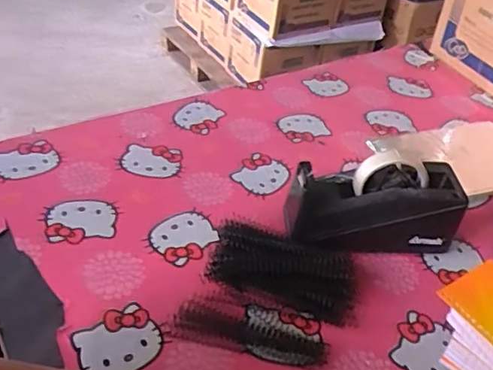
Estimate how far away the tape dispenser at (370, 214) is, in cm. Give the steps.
Endpoints: (283, 207), (467, 208)
Actual size: about 22.3 cm
Size in the image = sqrt((467 - 283)^2 + (208 - 207)^2) = 184 px
Focal length: about 550 px
Distance = focal length * actual size / size in the image = 550 * 22.3 / 184 = 66.7 cm
